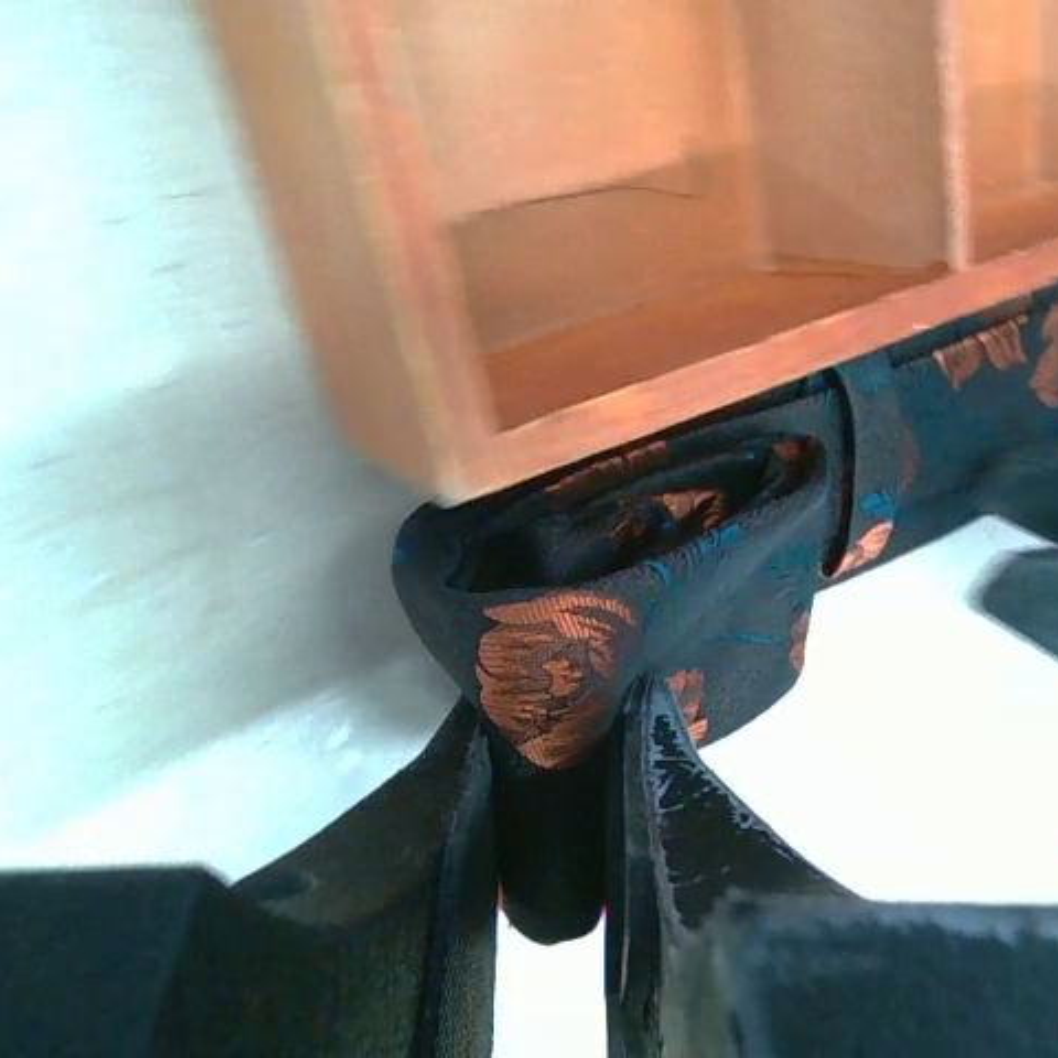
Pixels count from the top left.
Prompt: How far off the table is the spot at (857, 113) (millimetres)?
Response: 30mm

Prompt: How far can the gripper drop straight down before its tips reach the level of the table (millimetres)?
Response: 31mm

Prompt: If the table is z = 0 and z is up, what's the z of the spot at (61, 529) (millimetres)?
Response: 0mm

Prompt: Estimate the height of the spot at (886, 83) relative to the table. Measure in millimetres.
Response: 36mm

